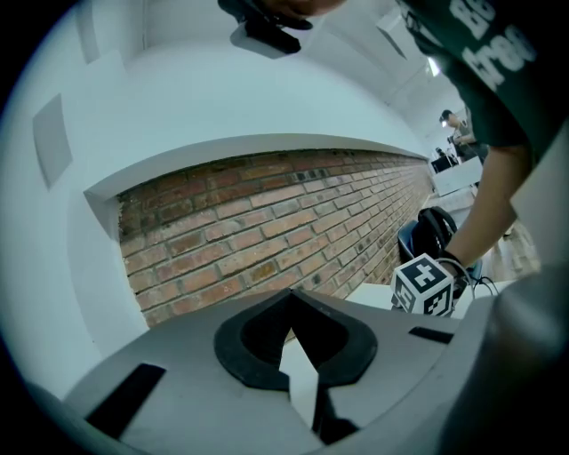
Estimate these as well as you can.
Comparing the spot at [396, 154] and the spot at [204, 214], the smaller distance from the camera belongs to the spot at [204, 214].
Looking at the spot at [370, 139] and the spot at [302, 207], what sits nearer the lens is the spot at [302, 207].
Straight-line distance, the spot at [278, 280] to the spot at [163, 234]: three hundred ninety-three millimetres.
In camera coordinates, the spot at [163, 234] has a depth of three hundred twenty-six millimetres.
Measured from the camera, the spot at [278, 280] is four hundred sixteen millimetres away.
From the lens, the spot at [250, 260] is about four hundred one millimetres away.
